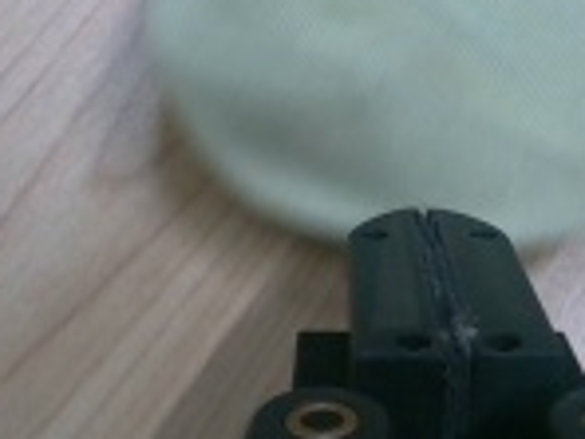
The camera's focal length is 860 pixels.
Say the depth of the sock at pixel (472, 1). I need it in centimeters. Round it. 13 centimeters.
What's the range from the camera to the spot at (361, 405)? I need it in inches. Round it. 3 inches.
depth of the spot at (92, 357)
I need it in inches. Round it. 4 inches.
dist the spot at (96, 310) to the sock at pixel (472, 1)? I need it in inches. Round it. 3 inches.
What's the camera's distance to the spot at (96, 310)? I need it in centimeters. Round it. 10 centimeters.
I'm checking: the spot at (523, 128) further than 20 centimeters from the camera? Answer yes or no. No.
